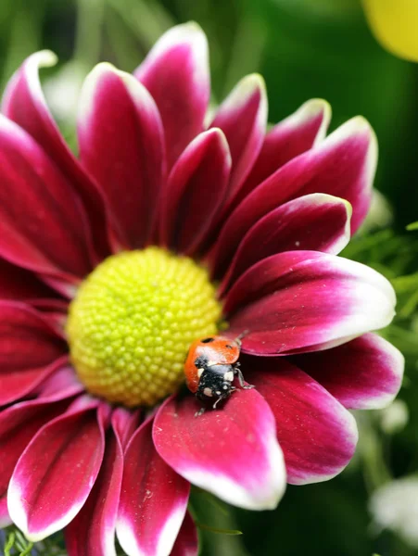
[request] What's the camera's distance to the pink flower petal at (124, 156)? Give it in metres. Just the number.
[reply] 0.104
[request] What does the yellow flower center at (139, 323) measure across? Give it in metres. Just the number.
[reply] 0.016
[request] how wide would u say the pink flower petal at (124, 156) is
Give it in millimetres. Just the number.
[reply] 8
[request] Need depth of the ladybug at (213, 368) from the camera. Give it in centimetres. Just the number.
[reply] 9.0
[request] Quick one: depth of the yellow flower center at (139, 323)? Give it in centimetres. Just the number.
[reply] 10.1
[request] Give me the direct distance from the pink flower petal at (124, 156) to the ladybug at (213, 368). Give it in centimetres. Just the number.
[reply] 2.5
